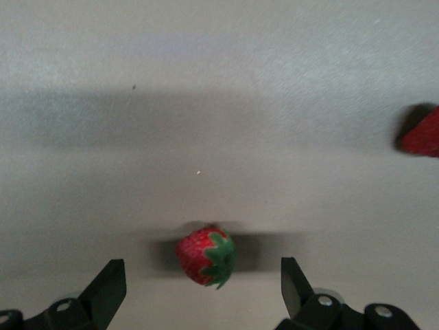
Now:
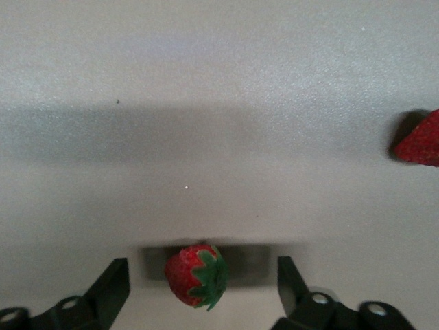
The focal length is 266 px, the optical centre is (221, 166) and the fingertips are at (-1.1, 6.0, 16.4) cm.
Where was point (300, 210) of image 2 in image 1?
[306, 197]
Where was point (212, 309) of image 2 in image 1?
[221, 288]
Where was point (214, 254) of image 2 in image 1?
[224, 237]
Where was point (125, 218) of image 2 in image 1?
[138, 201]
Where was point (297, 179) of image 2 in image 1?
[305, 167]
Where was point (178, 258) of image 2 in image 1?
[189, 239]
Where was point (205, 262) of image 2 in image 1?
[216, 243]
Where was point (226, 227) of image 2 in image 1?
[235, 212]
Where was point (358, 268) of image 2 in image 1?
[359, 253]
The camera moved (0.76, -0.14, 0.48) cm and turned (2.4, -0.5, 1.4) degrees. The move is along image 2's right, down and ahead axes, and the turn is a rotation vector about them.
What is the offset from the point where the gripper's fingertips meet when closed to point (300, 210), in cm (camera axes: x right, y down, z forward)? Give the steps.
Match in image 1: (306, 197)
Lens distortion: small
Corrected for the turn = (306, 197) rotated by (-2.4, 0.5, -1.4) degrees = (310, 206)
Shift in x = 310 − 300 = 10 px
Pixels from centre = 310 − 221 = 89 px
Depth = (focal length × move right − pixels from centre × move ahead) ÷ shift = (266 × 0.76 − 89 × 0.48) ÷ 10 = (202.16 − 42.72) ÷ 10 = 159.44 ÷ 10 = 15.9 cm
Right of the camera = (x − centre x) × depth ÷ focal length = (300 − 221) × 15.9 ÷ 266 = 4.7 cm
Down from the camera = (y − centre y) × depth ÷ focal length = (210 − 166) × 15.9 ÷ 266 = 2.6 cm
Offset = (right, down, depth) − fingertips = (4.7, 2.6, 15.9) − (-1.1, 6.0, 16.4) = (5.8, -3.4, -0.5) cm
Between the fingers? no
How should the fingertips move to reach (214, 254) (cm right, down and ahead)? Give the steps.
Match in image 1: (224, 237)
Lens distortion: small
Corrected for the turn = (224, 237) rotated by (-2.4, 0.5, -1.4) degrees = (228, 249)
Shift in x = 228 − 214 = 14 px
Pixels from centre = 228 − 221 = 7 px
Depth = (focal length × move right − pixels from centre × move ahead) ÷ shift = (266 × 0.76 − 7 × 0.48) ÷ 14 = (202.16 − 3.36) ÷ 14 = 198.8 ÷ 14 = 14.2 cm
Right of the camera = (x − centre x) × depth ÷ focal length = (214 − 221) × 14.2 ÷ 266 = -0.4 cm
Down from the camera = (y − centre y) × depth ÷ focal length = (254 − 166) × 14.2 ÷ 266 = 4.7 cm
Offset = (right, down, depth) − fingertips = (-0.4, 4.7, 14.2) − (-1.1, 6.0, 16.4) = (0.7, -1.3, -2.2) cm
Between the fingers? maybe
